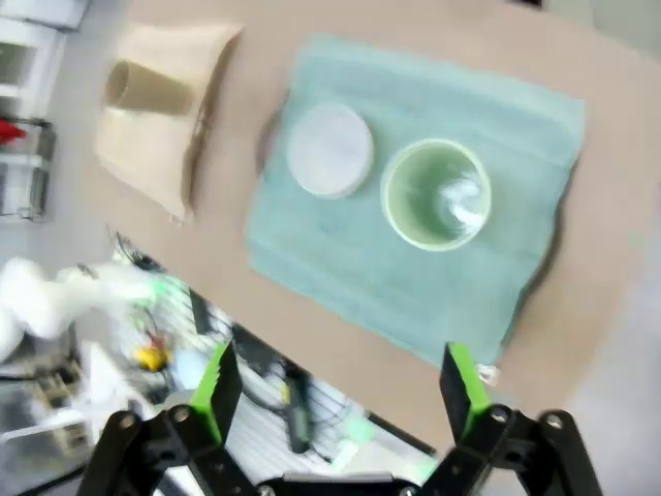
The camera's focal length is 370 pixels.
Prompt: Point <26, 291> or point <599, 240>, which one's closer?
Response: Point <599, 240> is the nearer one.

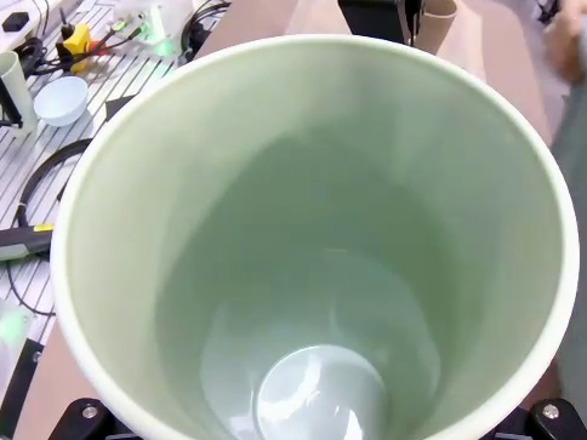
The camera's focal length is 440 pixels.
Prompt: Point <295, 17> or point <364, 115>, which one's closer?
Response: Point <364, 115> is the nearer one.

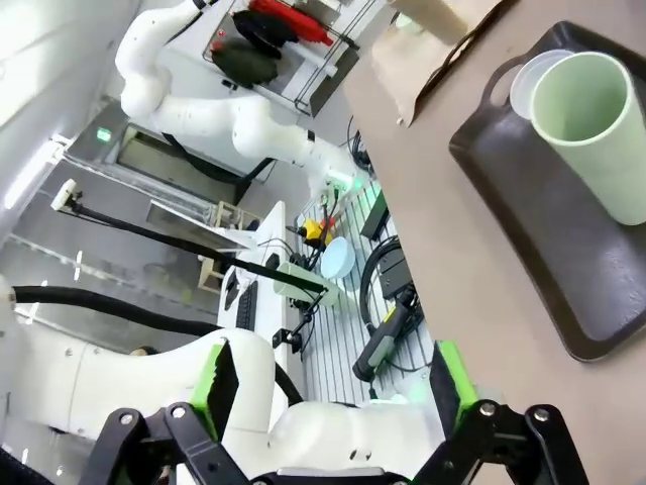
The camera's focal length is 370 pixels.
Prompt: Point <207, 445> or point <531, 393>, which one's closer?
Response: Point <207, 445> is the nearer one.

